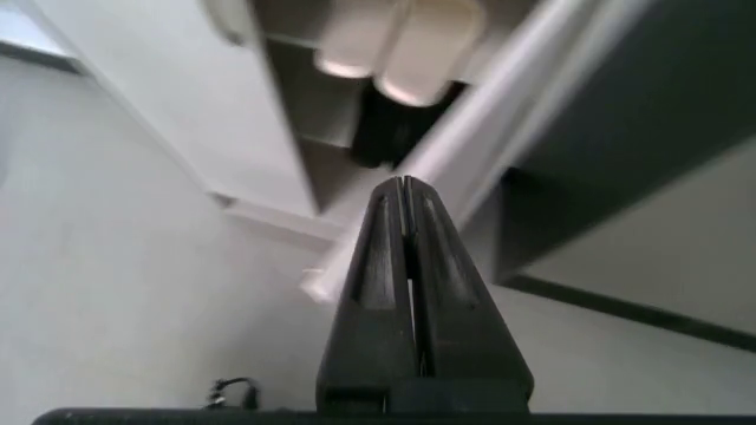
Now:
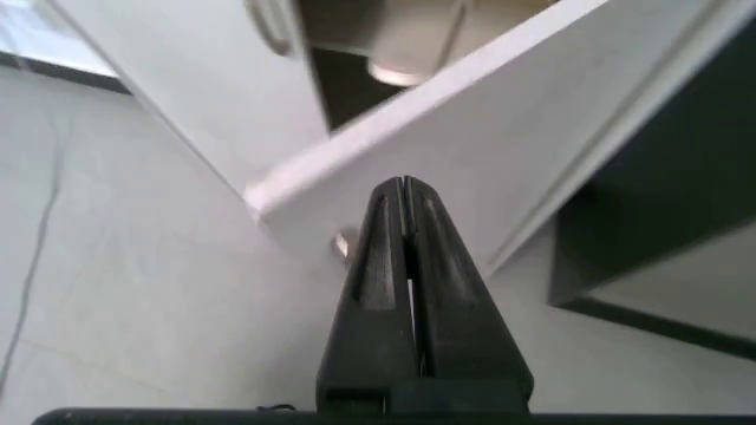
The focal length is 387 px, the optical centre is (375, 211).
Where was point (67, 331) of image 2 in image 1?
[17, 318]
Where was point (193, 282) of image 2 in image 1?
[151, 267]
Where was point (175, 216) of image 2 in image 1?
[131, 202]
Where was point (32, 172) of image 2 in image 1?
out of view
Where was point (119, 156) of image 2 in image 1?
[71, 141]
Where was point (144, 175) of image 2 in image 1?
[98, 160]
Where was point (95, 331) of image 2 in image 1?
[47, 317]
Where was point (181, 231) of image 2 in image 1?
[138, 217]
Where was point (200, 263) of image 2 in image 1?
[158, 248]
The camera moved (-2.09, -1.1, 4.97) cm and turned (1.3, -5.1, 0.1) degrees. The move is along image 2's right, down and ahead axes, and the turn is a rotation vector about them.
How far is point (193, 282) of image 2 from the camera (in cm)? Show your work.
Match in image 1: (151, 267)
Lens distortion: small
Corrected for the turn = (151, 267) rotated by (-1.3, 5.1, -0.1) degrees = (194, 274)
Shift in y = 274 - 282 = -8 px, too small to triangulate
Estimated depth: about 89.7 cm
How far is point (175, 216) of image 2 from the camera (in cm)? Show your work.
Match in image 1: (131, 202)
Lens distortion: small
Corrected for the turn = (131, 202) rotated by (-1.3, 5.1, -0.1) degrees = (177, 211)
Shift in y = 211 - 216 = -5 px, too small to triangulate
Estimated depth: about 96.1 cm
